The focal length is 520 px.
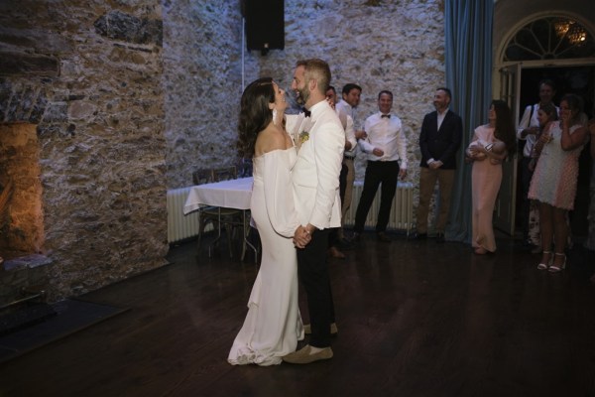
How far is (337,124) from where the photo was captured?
2.86 metres

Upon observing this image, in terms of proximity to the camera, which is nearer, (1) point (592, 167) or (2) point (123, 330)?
(2) point (123, 330)

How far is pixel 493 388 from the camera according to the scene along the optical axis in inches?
109

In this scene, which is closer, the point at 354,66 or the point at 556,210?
the point at 556,210

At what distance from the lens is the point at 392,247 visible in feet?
20.0

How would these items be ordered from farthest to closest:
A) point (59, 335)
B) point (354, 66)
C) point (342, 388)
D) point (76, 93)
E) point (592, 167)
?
point (354, 66)
point (592, 167)
point (76, 93)
point (59, 335)
point (342, 388)

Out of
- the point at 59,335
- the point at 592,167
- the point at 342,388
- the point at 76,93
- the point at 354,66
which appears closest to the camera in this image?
the point at 342,388

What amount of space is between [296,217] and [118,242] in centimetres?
246

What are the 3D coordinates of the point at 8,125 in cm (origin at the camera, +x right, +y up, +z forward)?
(-228, 58, 408)

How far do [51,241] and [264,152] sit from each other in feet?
7.40

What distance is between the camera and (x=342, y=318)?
3.82 m

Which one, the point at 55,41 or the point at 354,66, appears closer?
the point at 55,41

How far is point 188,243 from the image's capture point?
251 inches

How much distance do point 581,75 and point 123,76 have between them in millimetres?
5952

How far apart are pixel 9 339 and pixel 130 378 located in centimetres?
111

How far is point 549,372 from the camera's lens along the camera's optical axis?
9.72 feet

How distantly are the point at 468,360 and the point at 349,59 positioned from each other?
196 inches

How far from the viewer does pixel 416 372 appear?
2965mm

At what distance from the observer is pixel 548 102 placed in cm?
557

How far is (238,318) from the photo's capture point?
3.83m

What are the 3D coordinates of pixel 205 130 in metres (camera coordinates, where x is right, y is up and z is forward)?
(-1.23, 0.91, 6.93)

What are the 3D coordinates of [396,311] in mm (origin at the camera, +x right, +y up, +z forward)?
(758, -864, 3963)

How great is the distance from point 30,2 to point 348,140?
321 centimetres
